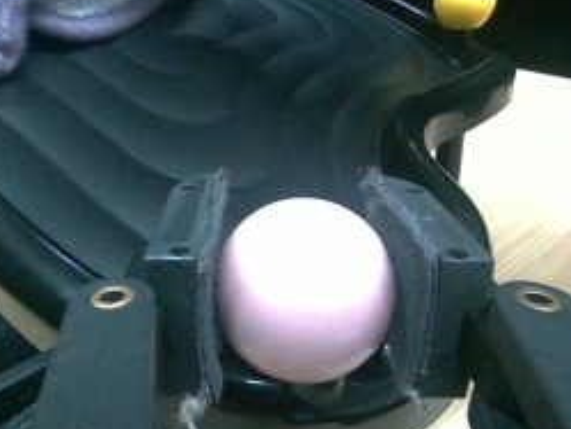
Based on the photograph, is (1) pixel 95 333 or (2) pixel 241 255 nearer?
(1) pixel 95 333

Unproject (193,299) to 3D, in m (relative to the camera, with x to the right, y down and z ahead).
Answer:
(-0.014, 0.013, 0.076)

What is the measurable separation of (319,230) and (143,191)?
0.260 ft

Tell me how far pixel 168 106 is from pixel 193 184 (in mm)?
94

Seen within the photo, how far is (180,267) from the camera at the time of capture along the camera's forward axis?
0.074 metres

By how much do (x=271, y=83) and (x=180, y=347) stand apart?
15.4 cm

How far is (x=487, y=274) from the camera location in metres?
0.077

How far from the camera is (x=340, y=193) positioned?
169 millimetres

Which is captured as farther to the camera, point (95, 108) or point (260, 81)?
point (260, 81)

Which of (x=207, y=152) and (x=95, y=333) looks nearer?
(x=95, y=333)

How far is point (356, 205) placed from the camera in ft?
0.543

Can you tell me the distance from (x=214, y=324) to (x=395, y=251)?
0.114 ft

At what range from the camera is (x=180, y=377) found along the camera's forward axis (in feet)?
0.259

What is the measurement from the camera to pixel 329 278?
0.083m

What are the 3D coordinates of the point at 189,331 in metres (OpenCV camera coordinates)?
(-0.015, 0.018, 0.077)

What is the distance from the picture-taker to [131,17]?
212 millimetres

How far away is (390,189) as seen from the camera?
101mm

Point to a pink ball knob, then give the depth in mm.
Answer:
[306,290], 81 mm
